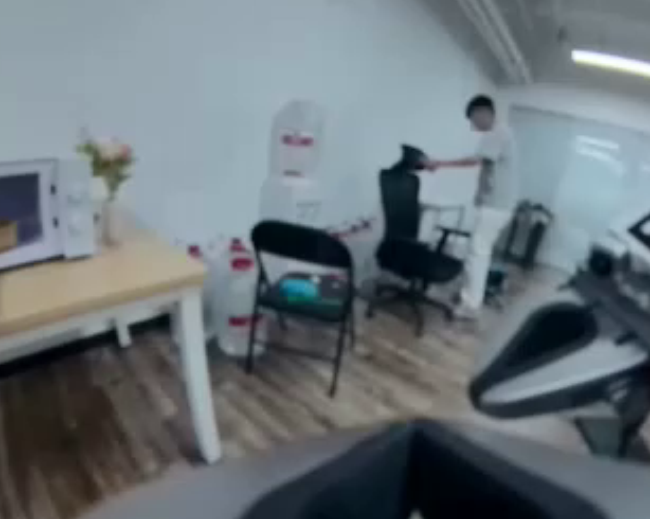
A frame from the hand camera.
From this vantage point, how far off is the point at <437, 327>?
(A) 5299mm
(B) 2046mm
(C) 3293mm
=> B
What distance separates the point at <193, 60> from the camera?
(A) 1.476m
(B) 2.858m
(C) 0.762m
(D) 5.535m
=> A
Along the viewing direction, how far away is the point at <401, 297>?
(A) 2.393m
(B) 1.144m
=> A
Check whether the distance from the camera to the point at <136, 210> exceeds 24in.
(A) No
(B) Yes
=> B
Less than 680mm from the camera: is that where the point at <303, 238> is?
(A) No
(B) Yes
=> A
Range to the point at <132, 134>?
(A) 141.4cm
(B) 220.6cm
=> A
